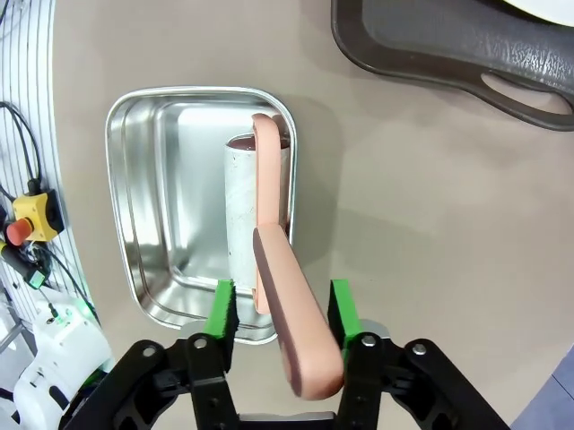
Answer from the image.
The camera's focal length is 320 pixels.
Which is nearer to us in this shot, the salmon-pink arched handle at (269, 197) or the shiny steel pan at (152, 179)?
the salmon-pink arched handle
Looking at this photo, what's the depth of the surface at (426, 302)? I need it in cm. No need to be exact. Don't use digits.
twenty-six centimetres
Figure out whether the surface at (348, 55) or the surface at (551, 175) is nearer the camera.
the surface at (348, 55)
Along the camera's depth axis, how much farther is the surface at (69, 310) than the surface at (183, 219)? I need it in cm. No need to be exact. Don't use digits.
twenty-eight centimetres
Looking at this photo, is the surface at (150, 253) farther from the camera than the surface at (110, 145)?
yes
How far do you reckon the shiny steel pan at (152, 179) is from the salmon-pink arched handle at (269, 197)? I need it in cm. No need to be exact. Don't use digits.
twelve centimetres
